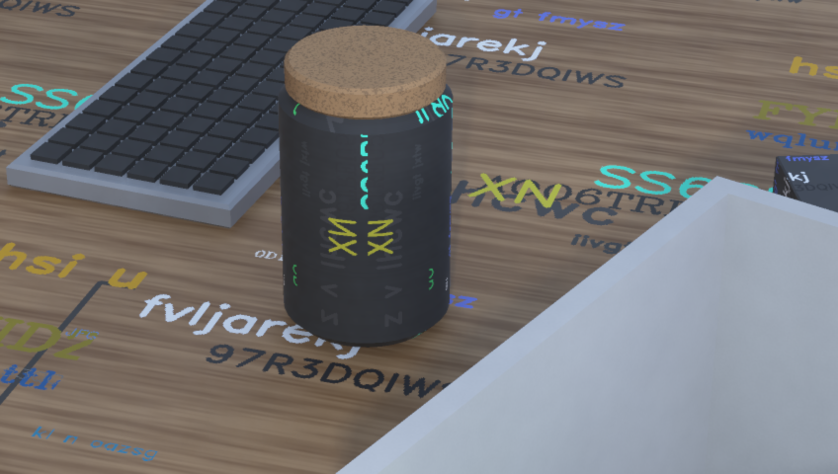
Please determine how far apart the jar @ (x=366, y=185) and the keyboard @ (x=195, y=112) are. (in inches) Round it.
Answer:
10 inches
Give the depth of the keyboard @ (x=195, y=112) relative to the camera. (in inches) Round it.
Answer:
47 inches
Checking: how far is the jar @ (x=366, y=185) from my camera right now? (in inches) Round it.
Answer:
38 inches
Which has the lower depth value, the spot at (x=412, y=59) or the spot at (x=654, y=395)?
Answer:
the spot at (x=654, y=395)
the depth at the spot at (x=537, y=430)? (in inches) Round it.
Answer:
28 inches
